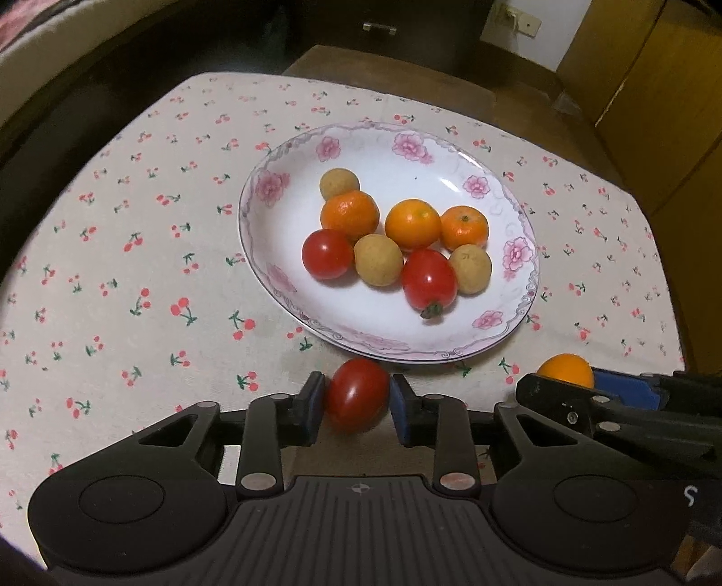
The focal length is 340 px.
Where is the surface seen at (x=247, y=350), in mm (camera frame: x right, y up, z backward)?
(-59, -26, -174)

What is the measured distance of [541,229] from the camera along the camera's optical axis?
0.834 feet

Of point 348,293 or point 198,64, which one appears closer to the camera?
point 348,293

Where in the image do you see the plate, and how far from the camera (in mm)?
(289,162), 208 mm

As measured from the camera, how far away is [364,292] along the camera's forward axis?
0.19 m

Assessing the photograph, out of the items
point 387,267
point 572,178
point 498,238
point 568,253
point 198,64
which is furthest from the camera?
point 198,64

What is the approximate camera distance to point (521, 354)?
0.20m

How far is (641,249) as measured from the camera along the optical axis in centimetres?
27.0

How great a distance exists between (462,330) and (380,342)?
2.00 inches

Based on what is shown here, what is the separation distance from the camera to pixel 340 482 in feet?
0.20

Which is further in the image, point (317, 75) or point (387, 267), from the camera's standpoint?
point (317, 75)

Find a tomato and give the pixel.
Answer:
[357, 396]

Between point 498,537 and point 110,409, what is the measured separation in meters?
0.19

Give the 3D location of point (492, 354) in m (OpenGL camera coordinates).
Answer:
(0.082, -0.031, -0.193)

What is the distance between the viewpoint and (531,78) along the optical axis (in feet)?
3.40

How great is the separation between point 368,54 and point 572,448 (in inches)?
20.63

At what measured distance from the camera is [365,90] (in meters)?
0.31

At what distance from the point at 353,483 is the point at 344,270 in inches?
5.16

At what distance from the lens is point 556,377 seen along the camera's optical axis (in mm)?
135
